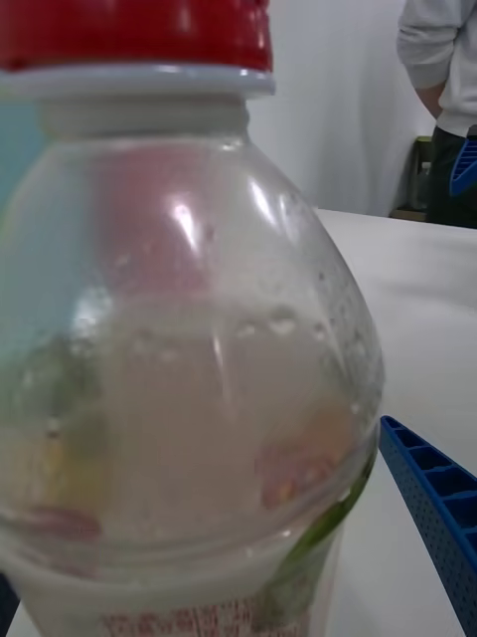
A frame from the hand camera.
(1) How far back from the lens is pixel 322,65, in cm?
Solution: 82.9 centimeters
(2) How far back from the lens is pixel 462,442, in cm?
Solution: 24.4 centimeters
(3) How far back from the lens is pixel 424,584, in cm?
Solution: 16.9 centimeters
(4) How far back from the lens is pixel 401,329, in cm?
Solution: 37.7 centimeters
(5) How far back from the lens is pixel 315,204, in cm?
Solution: 98.0 centimeters
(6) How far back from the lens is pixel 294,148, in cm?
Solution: 84.5 centimeters
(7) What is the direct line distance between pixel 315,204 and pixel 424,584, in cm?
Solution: 91.5 centimeters
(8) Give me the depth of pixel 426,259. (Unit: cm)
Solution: 55.3 centimeters
